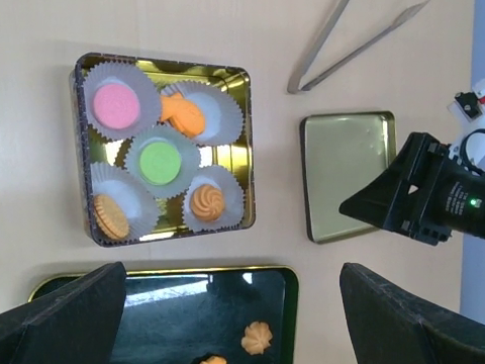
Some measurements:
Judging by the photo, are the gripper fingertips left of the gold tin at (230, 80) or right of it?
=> right
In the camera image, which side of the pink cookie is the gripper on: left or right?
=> right
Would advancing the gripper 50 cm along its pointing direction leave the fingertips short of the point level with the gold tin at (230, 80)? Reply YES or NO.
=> NO
